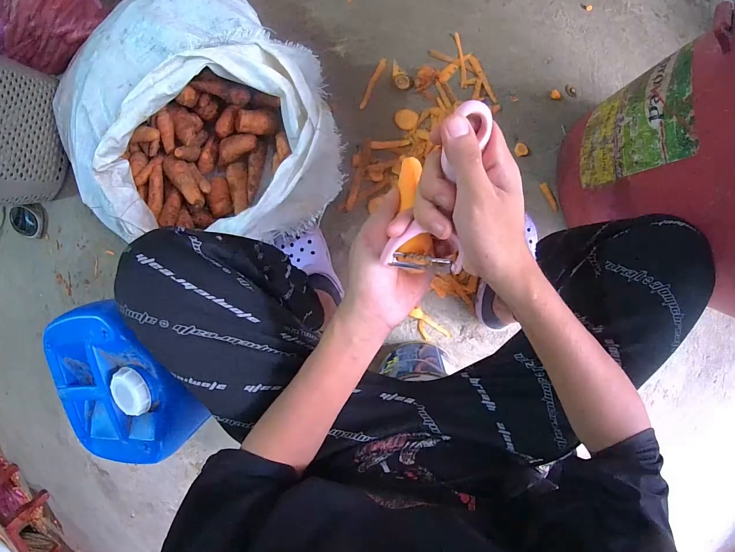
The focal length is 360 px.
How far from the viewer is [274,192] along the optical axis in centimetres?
56.0

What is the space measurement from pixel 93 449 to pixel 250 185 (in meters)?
0.608

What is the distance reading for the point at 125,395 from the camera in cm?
40.5

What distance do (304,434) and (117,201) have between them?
1.845 ft

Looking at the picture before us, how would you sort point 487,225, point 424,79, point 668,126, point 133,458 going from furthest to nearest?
point 424,79 > point 133,458 > point 668,126 > point 487,225

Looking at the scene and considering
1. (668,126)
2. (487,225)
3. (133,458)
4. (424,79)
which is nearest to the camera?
(487,225)

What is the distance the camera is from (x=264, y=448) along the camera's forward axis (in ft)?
0.984

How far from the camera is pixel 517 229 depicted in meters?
0.227

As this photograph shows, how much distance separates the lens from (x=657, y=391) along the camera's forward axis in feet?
2.246

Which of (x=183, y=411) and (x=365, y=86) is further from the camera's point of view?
(x=365, y=86)

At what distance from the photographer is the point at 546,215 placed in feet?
2.157

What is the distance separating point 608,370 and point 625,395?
0.030m

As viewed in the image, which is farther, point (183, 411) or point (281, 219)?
point (281, 219)

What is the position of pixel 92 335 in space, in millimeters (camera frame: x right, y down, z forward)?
(-415, 82, 415)

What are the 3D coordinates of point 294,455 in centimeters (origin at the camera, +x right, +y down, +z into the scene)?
(-7.1, 16.7, 30.2)

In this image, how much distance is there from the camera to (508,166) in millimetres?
221

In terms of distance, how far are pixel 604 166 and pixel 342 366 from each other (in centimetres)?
46.4

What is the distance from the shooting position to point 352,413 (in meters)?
0.367

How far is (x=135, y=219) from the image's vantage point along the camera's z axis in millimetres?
563

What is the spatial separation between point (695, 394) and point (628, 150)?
85.1cm

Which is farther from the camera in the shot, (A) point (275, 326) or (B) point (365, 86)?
(B) point (365, 86)

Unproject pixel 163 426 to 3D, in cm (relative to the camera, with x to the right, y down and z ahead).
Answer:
(-31.4, 22.5, 44.6)

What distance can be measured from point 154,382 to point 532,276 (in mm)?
506
